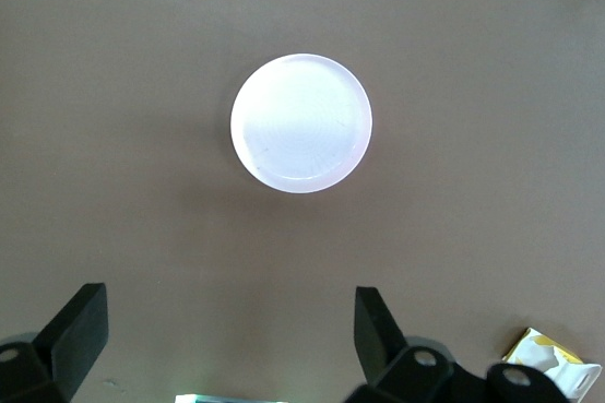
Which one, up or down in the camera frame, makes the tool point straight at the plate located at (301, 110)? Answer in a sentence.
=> It has to go up to point at the plate.
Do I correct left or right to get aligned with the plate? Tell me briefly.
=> Going by the photo, right.
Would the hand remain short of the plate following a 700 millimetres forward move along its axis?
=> No
